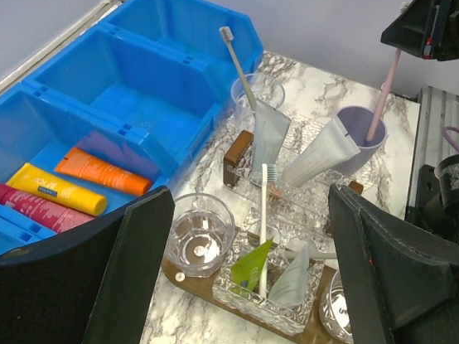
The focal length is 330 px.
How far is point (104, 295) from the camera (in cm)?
8.6
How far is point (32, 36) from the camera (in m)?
0.61
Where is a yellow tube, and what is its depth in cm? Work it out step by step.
Location: (31, 180)
Edges: (53, 202), (62, 179)
Size in the image = √((62 − 53)² + (202 − 179)²) = 25 px
Actual size ≈ 3.2 cm
Depth = focal length × actual size / size in the image = 330 × 3.2 / 25 = 42.2 cm
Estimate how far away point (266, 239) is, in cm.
36.7
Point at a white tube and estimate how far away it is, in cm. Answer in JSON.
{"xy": [333, 147], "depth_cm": 37.9}
